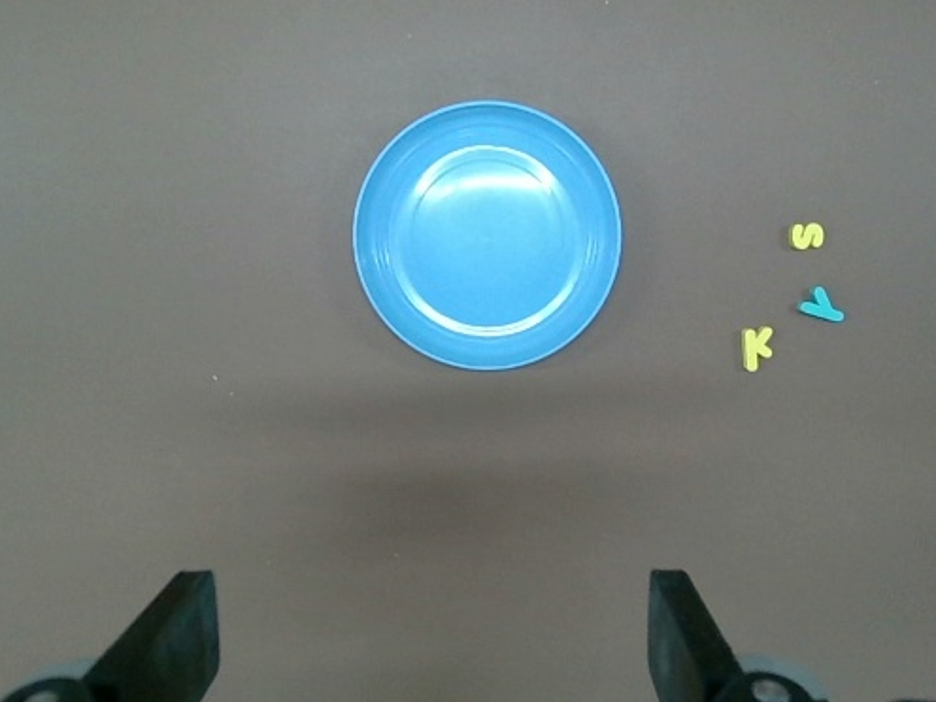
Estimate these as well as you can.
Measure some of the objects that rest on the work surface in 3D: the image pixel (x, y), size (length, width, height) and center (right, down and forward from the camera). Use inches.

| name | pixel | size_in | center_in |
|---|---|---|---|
| blue plate | [487, 234] | [7.6, 7.6, 0.8] | [0.6, -3.4, 21.6] |

